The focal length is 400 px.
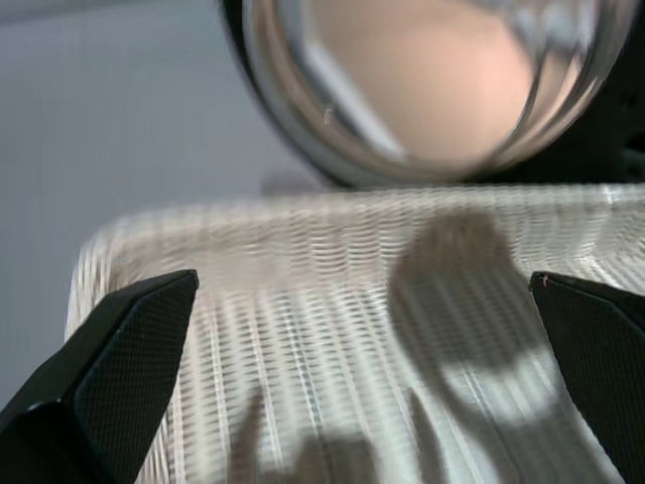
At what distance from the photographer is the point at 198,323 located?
0.847ft

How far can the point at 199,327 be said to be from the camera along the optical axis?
0.257 m

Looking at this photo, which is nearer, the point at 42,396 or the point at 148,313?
the point at 42,396

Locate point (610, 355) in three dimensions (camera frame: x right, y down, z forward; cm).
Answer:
(6.7, 2.5, 9.0)

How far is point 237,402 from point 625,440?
0.194 metres

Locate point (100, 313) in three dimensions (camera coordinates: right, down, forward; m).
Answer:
(-0.045, 0.014, 0.080)

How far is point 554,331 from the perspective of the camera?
0.368ft

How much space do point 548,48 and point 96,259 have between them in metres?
0.303

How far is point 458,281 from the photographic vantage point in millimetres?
298

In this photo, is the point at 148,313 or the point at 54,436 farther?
the point at 148,313

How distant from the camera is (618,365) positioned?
0.285ft

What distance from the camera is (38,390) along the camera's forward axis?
0.061m

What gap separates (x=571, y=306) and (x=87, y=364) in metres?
0.112

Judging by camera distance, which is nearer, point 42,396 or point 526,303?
point 42,396

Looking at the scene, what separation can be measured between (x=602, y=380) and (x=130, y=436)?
10.5 cm

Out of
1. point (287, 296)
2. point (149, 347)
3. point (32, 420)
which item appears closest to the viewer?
point (32, 420)

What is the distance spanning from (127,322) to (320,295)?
208 mm

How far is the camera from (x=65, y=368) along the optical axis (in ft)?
0.216

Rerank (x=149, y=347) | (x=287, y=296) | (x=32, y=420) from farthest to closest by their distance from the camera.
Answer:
(x=287, y=296) > (x=149, y=347) > (x=32, y=420)

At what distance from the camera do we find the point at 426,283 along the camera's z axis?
0.964 ft

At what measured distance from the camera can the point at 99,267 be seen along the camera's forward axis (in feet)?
0.660

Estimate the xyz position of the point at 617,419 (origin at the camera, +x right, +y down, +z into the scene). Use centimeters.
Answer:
(6.7, 3.9, 8.8)
